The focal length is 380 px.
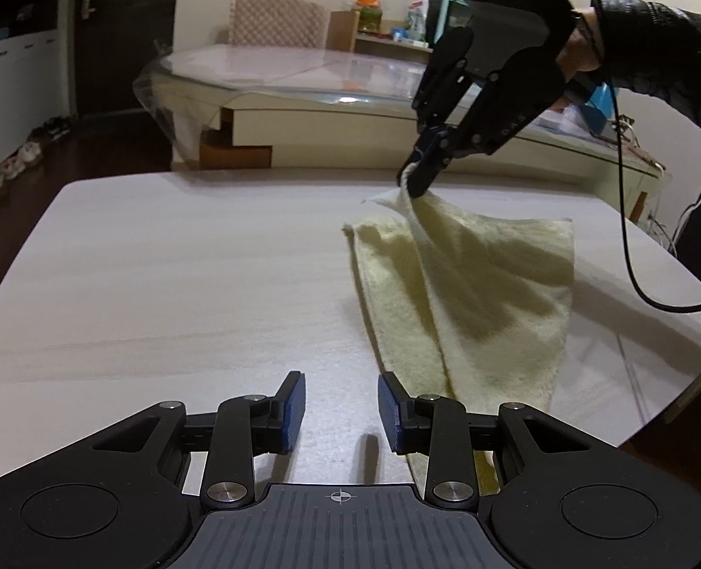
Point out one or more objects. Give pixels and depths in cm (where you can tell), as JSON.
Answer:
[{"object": "glass-topped table", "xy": [297, 77]}, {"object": "pale yellow towel", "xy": [487, 293], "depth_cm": 25.3}, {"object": "white table", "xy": [158, 278], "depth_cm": 23.6}, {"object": "black cable", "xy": [626, 238]}]

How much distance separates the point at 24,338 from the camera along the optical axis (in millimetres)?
168

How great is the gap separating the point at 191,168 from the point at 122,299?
10.11 inches

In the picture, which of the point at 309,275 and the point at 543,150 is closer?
the point at 309,275

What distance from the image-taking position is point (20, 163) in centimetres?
162.6

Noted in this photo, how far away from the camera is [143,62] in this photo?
2360 mm

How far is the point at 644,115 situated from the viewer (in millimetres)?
851

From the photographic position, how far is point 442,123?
0.936 feet

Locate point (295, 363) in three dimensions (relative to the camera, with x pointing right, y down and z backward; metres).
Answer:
(-0.029, 0.042, -0.201)

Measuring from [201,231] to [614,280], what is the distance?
16.11 inches

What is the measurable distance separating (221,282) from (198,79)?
0.955 feet

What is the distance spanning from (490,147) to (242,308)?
20.2 centimetres

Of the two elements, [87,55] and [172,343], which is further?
[87,55]

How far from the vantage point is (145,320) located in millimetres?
204

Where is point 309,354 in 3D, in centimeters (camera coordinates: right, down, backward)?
(-2.2, 3.8, -20.8)

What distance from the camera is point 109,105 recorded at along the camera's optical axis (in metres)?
2.498

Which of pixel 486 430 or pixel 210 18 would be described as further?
pixel 210 18

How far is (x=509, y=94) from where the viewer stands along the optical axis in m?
0.228
